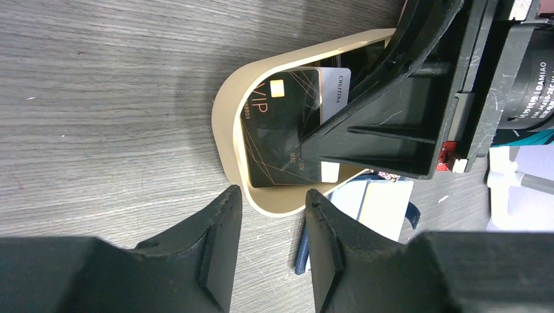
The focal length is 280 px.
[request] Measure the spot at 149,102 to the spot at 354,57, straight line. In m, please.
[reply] 0.146 meters
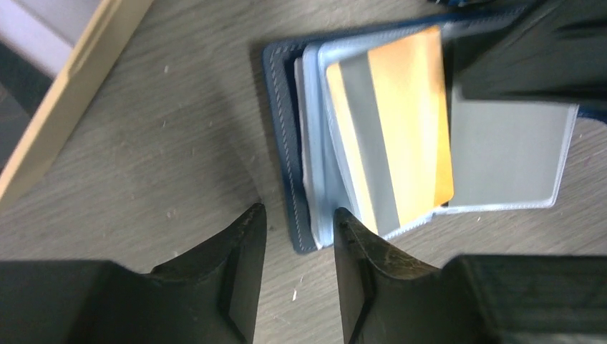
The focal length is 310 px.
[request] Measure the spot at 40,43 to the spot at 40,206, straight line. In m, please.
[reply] 0.067 meters
